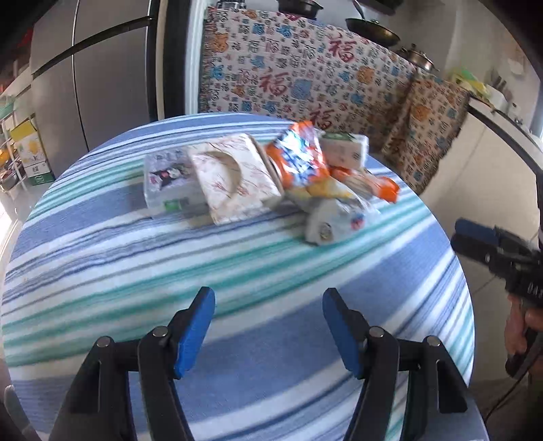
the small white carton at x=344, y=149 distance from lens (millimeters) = 236
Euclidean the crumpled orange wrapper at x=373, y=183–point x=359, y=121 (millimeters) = 833
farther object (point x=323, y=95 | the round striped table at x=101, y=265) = point x=323, y=95
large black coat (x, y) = No large black coat in view.
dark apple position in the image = Not in frame.
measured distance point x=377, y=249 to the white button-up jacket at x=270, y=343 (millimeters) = Not in frame.
